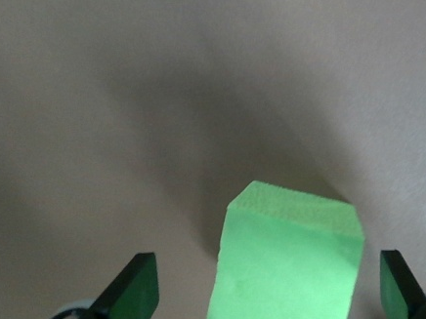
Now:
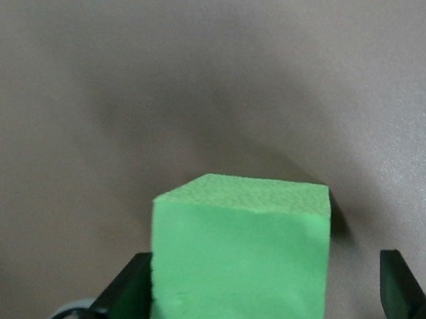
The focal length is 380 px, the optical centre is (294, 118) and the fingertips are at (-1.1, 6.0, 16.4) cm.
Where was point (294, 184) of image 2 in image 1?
[326, 201]
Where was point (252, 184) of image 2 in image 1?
[294, 197]
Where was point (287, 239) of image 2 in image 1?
[328, 251]
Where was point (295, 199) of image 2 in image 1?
[333, 218]
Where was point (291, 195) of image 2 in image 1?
[328, 213]
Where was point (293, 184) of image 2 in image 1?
[326, 201]
